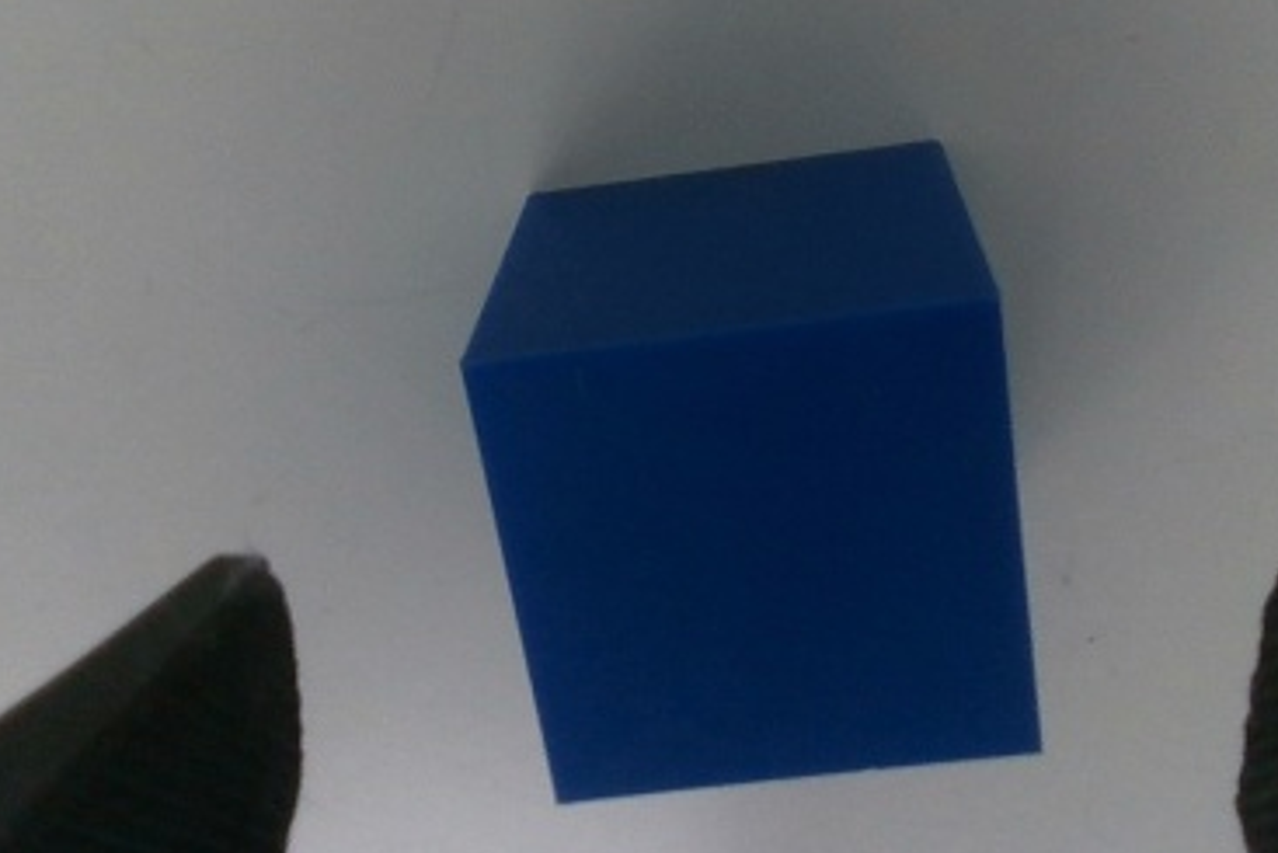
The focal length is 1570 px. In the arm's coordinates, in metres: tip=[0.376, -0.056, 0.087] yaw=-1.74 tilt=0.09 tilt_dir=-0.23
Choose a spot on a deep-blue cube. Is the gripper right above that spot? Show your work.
Deep-blue cube: pixel (739, 356)
Where the gripper would land: (749, 534)
Offset right in the picture ≈ -0.001 m
Offset up in the picture ≈ 0.018 m
Picture right, in the arm's axes = (cos(yaw), sin(yaw)) = (cos(-1.74), sin(-1.74)) = (-0.168, -0.986)
Picture up, in the arm's axes = (-sin(yaw), cos(yaw)) = (0.986, -0.168)
Move = offset right × picture right + offset up × picture up = -0.001 × (-0.168, -0.986) + 0.018 × (0.986, -0.168) = (0.018, -0.002) m
Goal = tip + move = (0.376, -0.056) + (0.018, -0.002) = (0.394, -0.058) m
Length of the move = √(0.018² + (-0.002)²) = 0.018 m
Lined up (within 0.02 m)? 0.018 < 0.02, so yes
